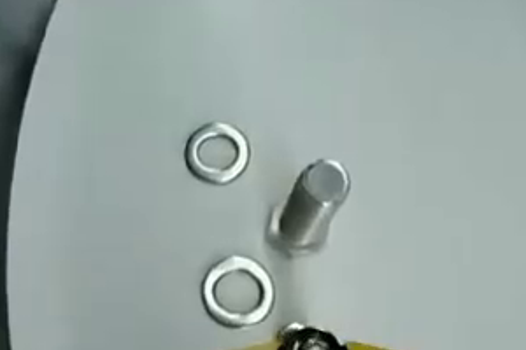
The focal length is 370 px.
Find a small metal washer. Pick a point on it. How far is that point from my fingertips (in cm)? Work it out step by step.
Where the fingertips would meet: pixel (325, 334), depth ≈ 12.8 cm
Small metal washer: pixel (213, 130), depth ≈ 20.8 cm
Ahead = object depth - fingertip depth = 20.8 - 12.8 = 8.0 cm
Right of the fingertips ≈ -5.8 cm
Down from the fingertips ≈ -8.5 cm
Distance = √(ahead² + right² + down²) = √(8.0² + (-5.8)² + (-8.5)²) = 13.0 cm
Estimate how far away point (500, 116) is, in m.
0.257
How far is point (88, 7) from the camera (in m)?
0.237
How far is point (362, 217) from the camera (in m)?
0.204
